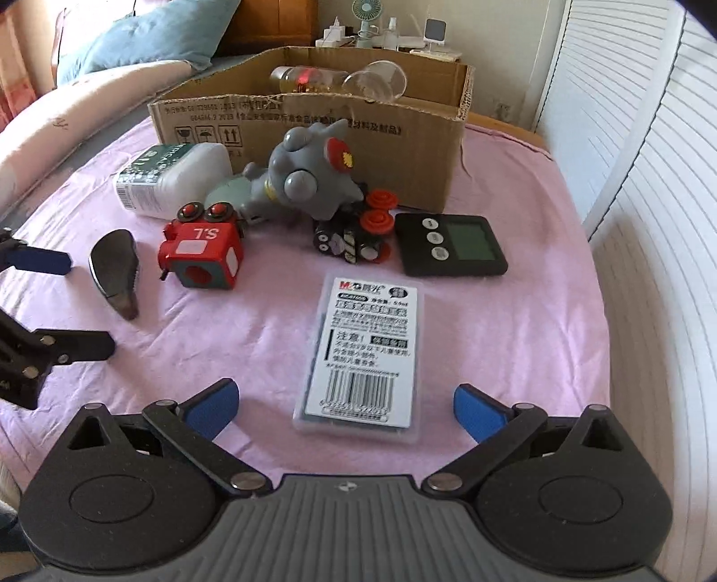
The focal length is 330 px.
Find out if the point at (530, 297) is farther than 13 centimeters from the camera
yes
How much is the distance from the point at (251, 200) to the point at (516, 348)? (in cm) Leave out the unit.
18.0
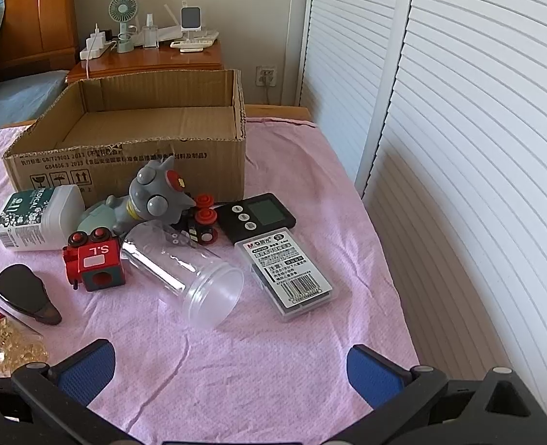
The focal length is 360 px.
Find out if the point at (227, 78) is farther than 30 centimeters from the camera
yes
How much is the distance from the point at (308, 341) to the point at (324, 290)? (in cm) Leave out the unit.
4.6
